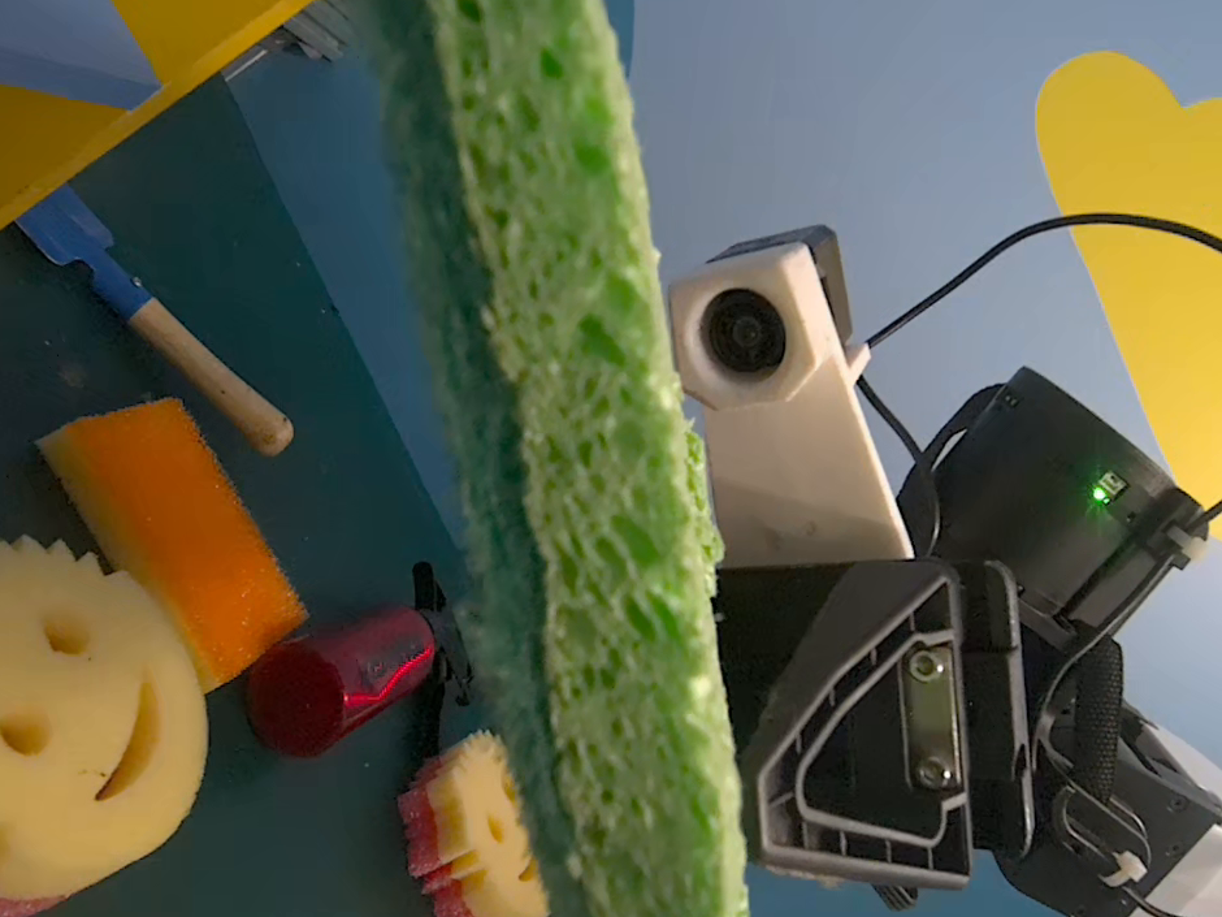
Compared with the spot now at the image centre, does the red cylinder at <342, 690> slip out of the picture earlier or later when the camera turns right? earlier
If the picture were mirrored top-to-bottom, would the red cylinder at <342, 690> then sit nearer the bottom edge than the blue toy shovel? no
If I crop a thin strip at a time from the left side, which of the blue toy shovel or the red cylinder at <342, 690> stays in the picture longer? the red cylinder
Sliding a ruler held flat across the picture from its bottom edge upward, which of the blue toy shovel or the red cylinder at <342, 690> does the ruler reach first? the red cylinder
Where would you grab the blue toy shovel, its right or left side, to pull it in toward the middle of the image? right
